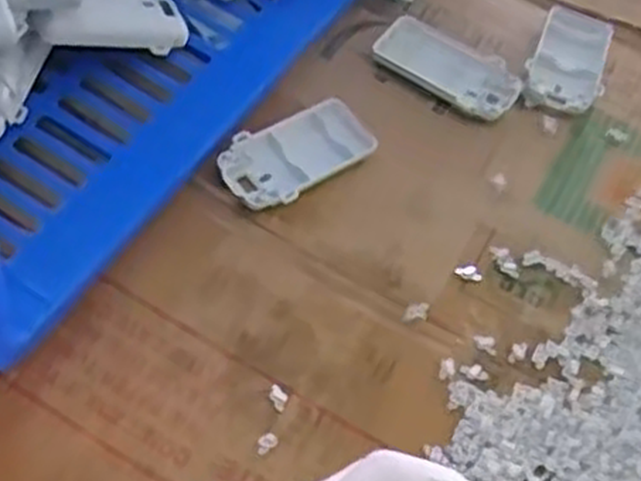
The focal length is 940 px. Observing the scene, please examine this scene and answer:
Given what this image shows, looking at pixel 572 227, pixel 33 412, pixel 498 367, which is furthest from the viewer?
pixel 572 227

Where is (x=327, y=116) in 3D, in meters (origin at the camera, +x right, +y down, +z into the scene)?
(0.004, -0.075, 0.567)

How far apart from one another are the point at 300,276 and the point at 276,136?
0.090m

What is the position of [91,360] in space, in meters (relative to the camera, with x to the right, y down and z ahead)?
(-0.118, 0.062, 0.477)

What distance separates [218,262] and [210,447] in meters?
0.104

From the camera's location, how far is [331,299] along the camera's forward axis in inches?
20.34

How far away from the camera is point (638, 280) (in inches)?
21.53

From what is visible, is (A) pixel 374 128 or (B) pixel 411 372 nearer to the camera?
(B) pixel 411 372

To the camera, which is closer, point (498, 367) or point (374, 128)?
point (498, 367)

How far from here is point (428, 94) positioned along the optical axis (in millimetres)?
607

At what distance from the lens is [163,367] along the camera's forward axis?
0.485 metres

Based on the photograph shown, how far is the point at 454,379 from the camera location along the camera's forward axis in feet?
1.641

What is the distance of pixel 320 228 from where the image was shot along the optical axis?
54.0cm

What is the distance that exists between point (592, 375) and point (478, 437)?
7.6 cm

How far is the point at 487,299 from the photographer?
20.86 inches

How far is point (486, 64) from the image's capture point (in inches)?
24.30

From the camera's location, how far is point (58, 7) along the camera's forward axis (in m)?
0.489

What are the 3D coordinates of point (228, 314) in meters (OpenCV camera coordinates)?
(-0.050, 0.040, 0.505)

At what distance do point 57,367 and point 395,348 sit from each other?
0.178 meters

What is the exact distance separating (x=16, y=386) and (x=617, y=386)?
0.313 meters

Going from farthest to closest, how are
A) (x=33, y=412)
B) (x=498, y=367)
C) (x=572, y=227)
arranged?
(x=572, y=227) → (x=498, y=367) → (x=33, y=412)

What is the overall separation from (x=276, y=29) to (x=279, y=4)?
0.83 inches

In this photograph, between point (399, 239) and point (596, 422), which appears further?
point (399, 239)
